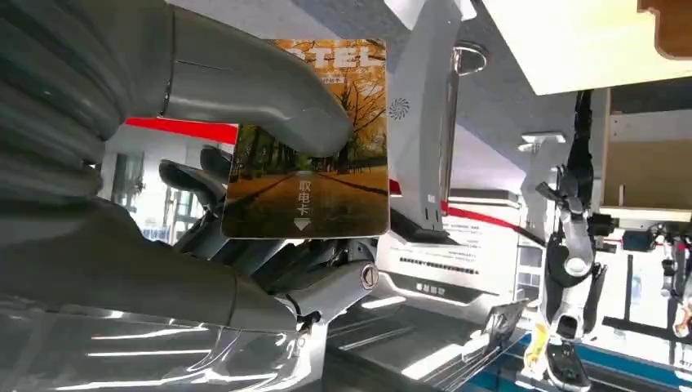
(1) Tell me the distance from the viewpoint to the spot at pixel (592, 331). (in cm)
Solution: About 167.7 cm.
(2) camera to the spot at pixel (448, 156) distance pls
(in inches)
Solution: About 79.0 in.
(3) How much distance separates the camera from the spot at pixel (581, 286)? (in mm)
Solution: Its depth is about 1624 mm.
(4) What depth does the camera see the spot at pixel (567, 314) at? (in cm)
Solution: 163.3 cm.
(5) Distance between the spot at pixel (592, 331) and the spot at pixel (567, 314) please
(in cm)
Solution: Around 18.3 cm, point to point.
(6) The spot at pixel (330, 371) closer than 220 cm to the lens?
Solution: no
